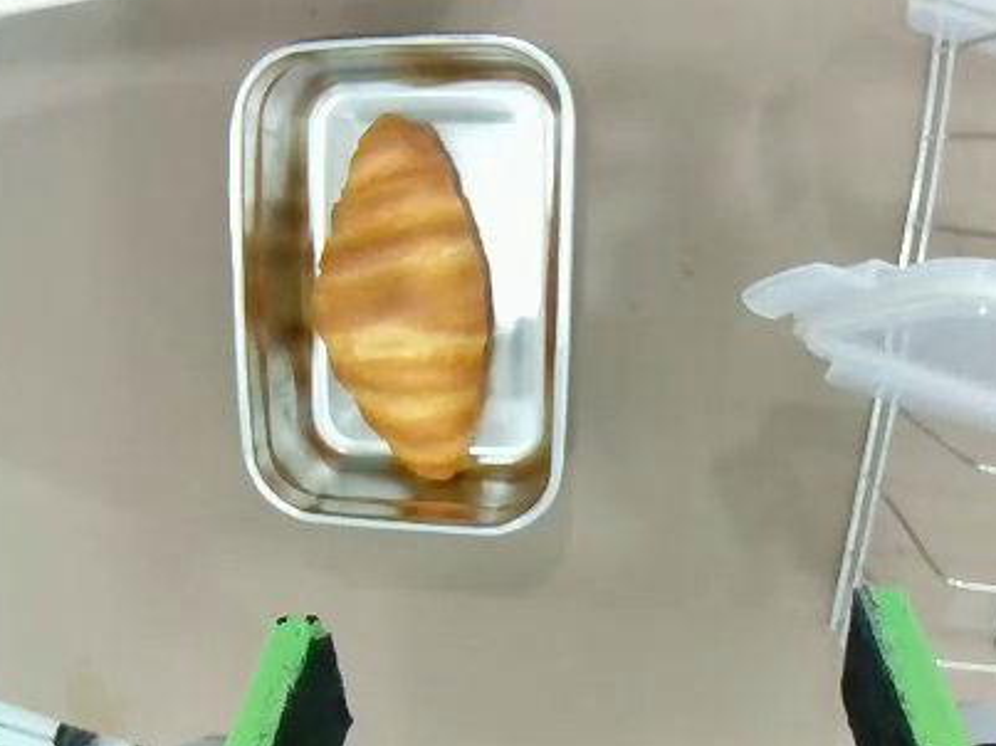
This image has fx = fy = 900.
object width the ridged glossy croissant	6.8 centimetres
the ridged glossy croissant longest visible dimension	13.8 centimetres
